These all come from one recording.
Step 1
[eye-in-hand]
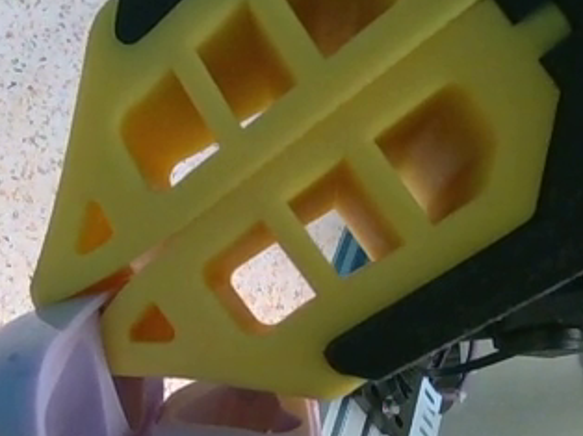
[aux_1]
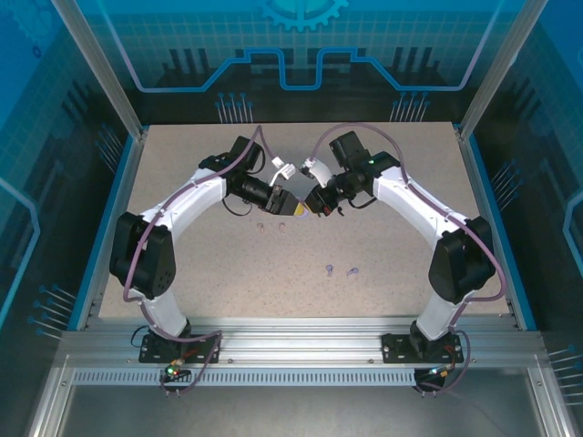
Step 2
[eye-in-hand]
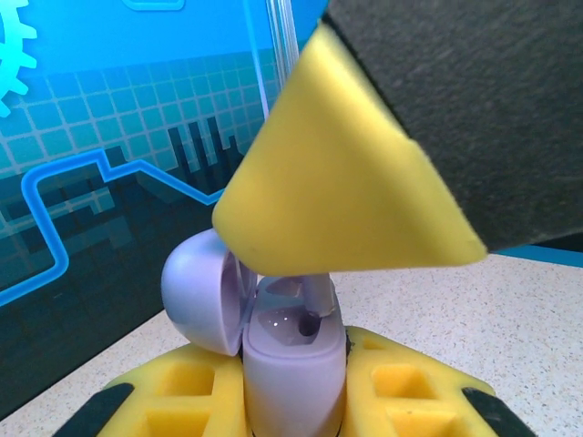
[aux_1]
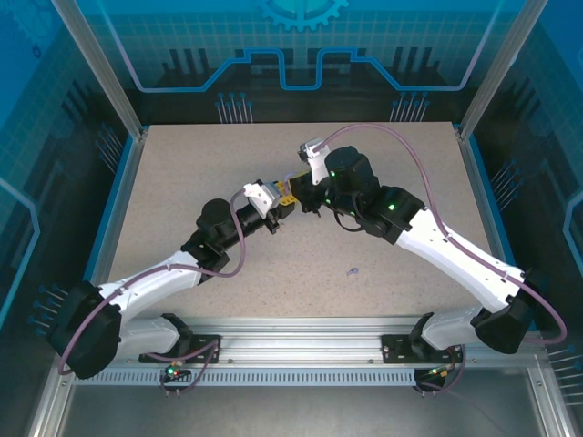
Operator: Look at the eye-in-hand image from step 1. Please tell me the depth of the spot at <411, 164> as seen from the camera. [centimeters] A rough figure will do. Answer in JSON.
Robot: {"result_cm": 8}
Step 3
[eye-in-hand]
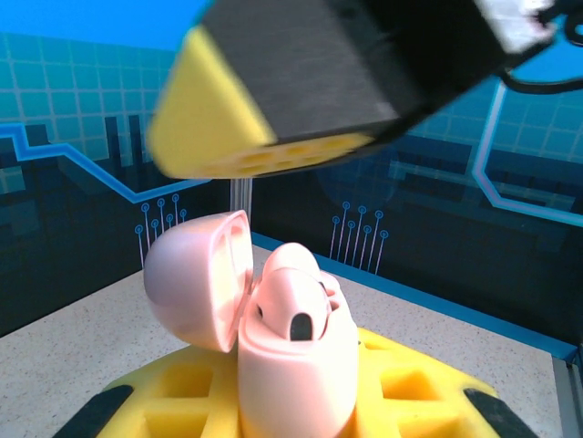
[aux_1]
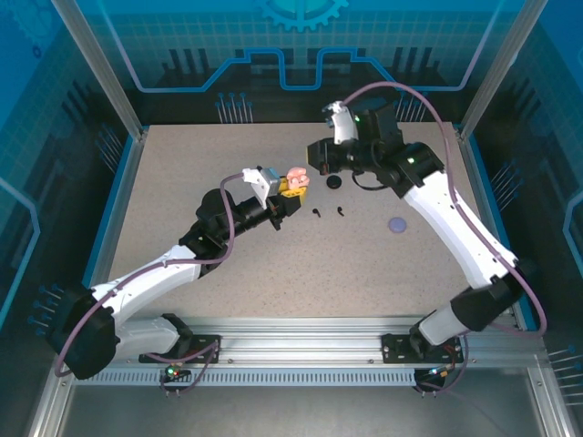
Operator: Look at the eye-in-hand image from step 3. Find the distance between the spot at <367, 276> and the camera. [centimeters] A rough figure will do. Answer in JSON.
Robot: {"result_cm": 76}
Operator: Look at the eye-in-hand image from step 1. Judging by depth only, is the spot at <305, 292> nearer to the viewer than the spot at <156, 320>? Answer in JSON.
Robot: {"result": false}
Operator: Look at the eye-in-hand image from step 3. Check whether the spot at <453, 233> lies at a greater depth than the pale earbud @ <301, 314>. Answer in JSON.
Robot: {"result": true}
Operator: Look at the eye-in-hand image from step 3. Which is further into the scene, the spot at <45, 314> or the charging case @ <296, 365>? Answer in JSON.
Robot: {"result": "spot at <45, 314>"}
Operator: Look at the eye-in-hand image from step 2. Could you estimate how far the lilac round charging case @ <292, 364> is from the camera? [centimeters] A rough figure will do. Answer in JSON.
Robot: {"result_cm": 6}
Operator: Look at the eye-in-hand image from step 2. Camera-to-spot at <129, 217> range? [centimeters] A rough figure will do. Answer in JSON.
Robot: {"result_cm": 57}
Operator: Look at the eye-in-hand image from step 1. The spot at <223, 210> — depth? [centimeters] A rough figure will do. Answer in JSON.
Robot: {"result_cm": 8}
